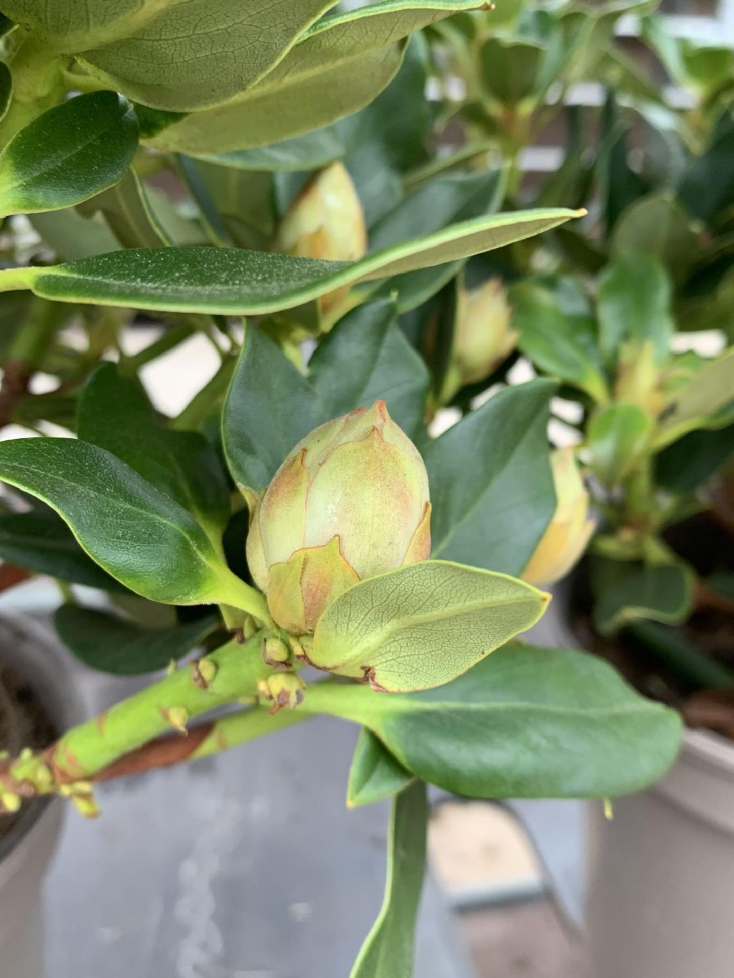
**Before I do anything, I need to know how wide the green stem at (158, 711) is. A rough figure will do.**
approximately 8 mm

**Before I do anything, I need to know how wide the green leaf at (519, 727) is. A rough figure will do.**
approximately 24 mm

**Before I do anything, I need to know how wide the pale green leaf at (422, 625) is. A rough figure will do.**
approximately 16 mm

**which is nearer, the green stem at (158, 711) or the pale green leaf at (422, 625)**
the pale green leaf

